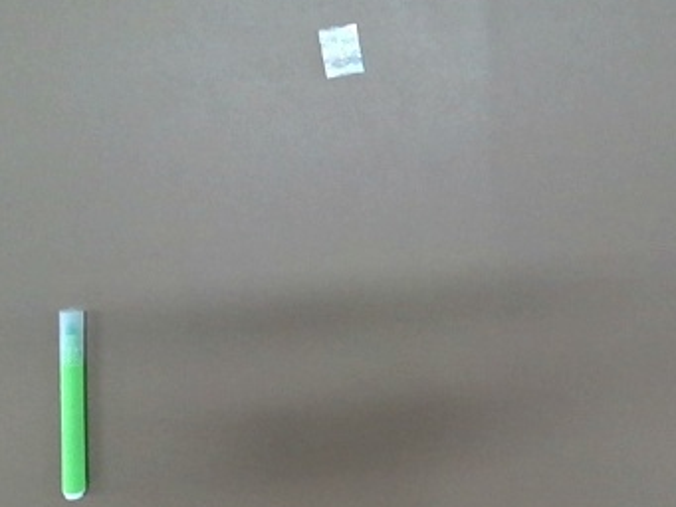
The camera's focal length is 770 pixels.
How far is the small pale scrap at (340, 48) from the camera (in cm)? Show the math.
Physical size ≈ 3.0 cm
Opposite edges: (337, 26), (345, 74)
Size in the image = sqrt((345 - 337)^2 + (74 - 26)^2) = 49 px
Distance from the camera = focal length * physical size / size in the image = 770 * 3.0 / 49 = 47.1 cm
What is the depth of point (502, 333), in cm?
51.6
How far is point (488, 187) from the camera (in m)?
0.497
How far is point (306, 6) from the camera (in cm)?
47.3
